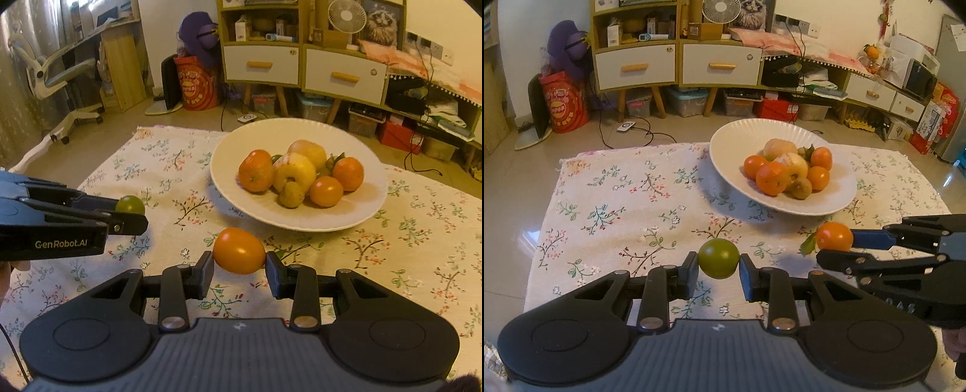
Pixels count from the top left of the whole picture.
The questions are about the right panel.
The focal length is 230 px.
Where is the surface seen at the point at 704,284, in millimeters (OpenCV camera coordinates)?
(-13, 75, 206)

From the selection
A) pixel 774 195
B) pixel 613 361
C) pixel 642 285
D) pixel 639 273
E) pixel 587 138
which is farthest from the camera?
pixel 587 138

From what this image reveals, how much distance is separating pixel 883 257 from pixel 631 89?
114.2cm

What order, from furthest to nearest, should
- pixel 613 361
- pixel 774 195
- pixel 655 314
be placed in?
pixel 774 195 > pixel 655 314 > pixel 613 361

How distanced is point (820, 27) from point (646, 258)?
1.531m

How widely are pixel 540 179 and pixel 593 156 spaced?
0.703 meters

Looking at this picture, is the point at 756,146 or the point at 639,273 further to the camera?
the point at 756,146

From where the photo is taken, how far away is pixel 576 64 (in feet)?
2.491

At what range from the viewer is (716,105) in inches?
44.37

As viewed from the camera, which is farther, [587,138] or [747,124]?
[587,138]

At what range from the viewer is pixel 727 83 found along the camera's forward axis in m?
0.951

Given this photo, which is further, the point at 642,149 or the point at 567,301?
the point at 642,149

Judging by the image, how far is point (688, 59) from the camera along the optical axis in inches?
32.81

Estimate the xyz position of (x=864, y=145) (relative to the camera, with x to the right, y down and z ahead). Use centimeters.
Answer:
(89.0, -36.9, 112.1)

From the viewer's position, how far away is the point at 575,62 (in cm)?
74.2

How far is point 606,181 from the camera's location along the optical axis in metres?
0.283

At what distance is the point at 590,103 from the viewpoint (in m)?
1.009

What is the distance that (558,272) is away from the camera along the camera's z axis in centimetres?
18.7

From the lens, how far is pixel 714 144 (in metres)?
0.292

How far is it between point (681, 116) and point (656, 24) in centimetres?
51.6

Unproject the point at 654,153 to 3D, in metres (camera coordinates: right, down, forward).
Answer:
(-0.098, -0.080, 0.332)

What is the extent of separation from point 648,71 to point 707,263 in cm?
98.7

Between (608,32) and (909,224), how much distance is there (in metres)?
1.133
